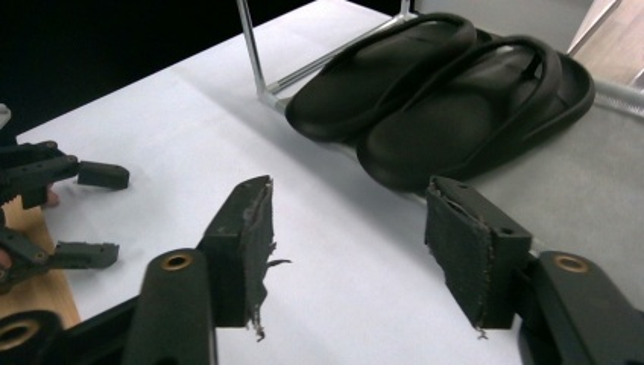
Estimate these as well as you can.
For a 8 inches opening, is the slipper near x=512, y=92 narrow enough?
Yep
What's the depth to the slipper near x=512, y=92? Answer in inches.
Maybe 12.0 inches.
